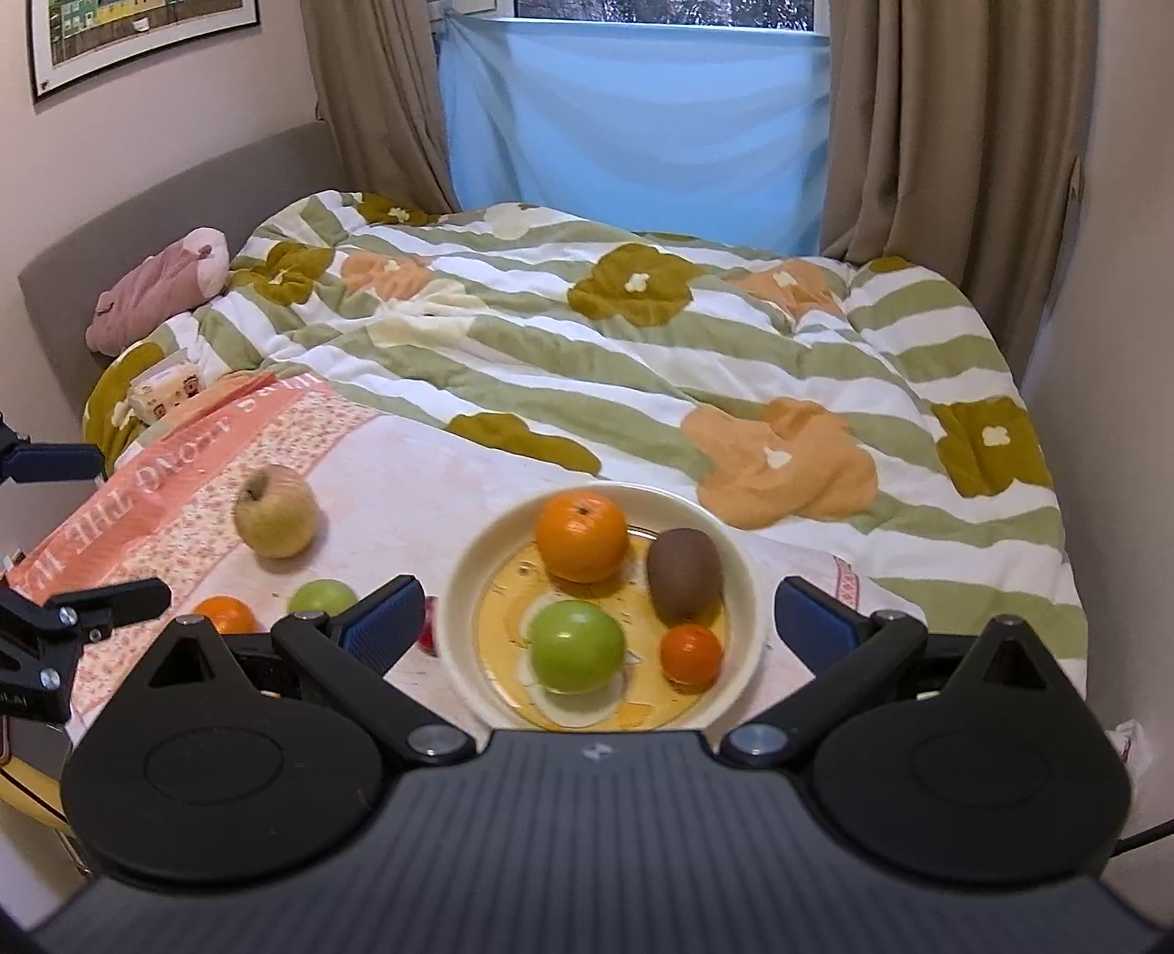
If the picture were flipped upside down, would the pink soft toy be below the green apple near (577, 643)? Answer in JSON. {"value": "yes"}
If you faced the camera, which of your ears, left or right, would be nearer to the pink soft toy? Answer in JSON. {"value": "right"}
Looking at the front of a transparency of this image, is the pink soft toy on the left or right of the green apple? Answer in JSON. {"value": "left"}
If you read the image row by row starting at the top edge, which of the green apple or the pink soft toy comes up first? Answer in JSON. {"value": "the pink soft toy"}
